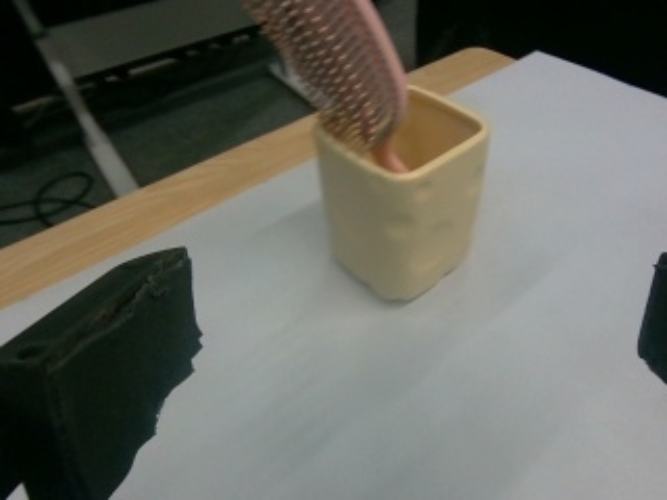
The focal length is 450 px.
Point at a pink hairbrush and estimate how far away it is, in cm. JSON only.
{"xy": [328, 34], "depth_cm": 19.3}
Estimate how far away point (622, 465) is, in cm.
23.6
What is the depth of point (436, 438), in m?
0.25
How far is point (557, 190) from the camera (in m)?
0.39
